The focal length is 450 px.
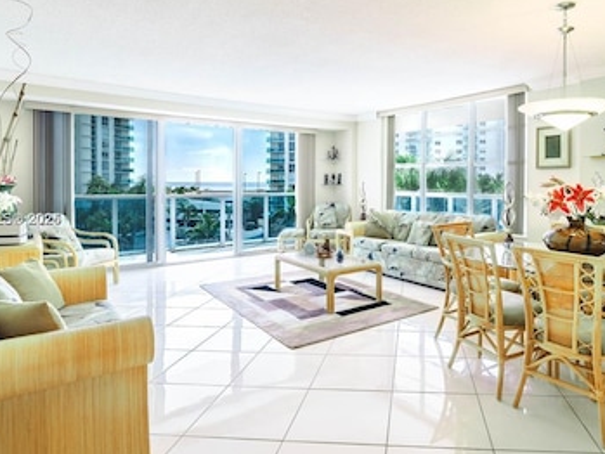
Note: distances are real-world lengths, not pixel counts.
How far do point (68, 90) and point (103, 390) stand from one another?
510 cm

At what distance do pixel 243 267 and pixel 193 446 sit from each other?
15.4 feet

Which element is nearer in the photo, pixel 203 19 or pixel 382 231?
pixel 203 19

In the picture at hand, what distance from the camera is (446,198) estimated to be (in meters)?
6.54

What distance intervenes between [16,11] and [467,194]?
5177mm

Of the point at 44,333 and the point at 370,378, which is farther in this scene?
the point at 370,378

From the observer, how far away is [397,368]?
10.0 feet

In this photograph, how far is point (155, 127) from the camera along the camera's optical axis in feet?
23.7

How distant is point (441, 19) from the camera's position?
3.24m

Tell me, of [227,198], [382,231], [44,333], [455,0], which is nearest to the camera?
[44,333]

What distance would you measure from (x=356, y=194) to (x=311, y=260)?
332cm

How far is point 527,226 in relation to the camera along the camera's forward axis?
16.9 feet

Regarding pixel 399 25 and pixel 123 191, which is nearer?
pixel 399 25

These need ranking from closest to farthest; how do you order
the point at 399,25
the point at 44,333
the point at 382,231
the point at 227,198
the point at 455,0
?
the point at 44,333
the point at 455,0
the point at 399,25
the point at 382,231
the point at 227,198

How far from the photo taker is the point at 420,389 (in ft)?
8.93

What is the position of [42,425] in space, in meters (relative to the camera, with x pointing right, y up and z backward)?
(-0.95, -0.76, -1.98)

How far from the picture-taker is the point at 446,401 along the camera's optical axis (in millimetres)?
2535

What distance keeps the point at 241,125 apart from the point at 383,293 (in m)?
4.09

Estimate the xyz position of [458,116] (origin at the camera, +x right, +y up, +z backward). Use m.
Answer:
(2.32, 1.62, -6.24)

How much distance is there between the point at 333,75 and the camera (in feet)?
17.1

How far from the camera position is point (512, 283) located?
121 inches

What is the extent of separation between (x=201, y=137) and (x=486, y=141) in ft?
14.7

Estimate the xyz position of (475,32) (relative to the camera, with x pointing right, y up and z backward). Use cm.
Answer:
(143, 160, -344)
